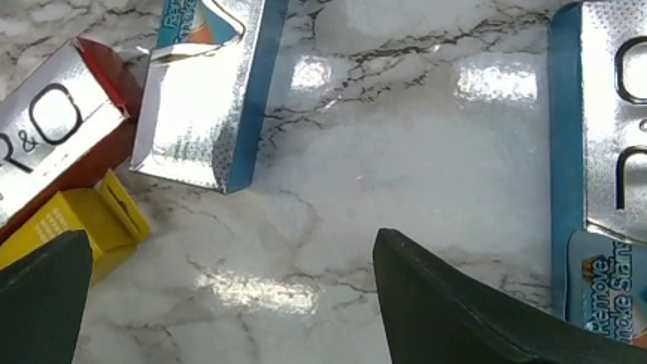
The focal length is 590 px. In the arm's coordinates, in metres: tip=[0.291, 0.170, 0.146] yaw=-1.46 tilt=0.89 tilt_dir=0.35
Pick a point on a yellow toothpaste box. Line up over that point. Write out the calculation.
Yellow toothpaste box: pixel (105, 212)
Spot straight below the gripper: (318, 204)
Gap right in the picture ≈ -0.103 m
Gap up in the picture ≈ -0.004 m
Picture right, in the arm's axes = (cos(yaw), sin(yaw)) = (cos(-1.46), sin(-1.46)) = (0.111, -0.994)
Picture up, in the arm's axes = (-sin(yaw), cos(yaw)) = (0.994, 0.111)
Move = gap right * picture right + gap up * picture up = -0.103 * (0.111, -0.994) + (-0.004) * (0.994, 0.111) = (-0.015, 0.102) m
Target = tip + move = (0.291, 0.170) + (-0.015, 0.102) = (0.276, 0.272) m
Length of the move = sqrt((-0.015)^2 + 0.102^2) = 0.103 m
Lined up before the move (within 0.02 m)? 0.103 >= 0.02, so no
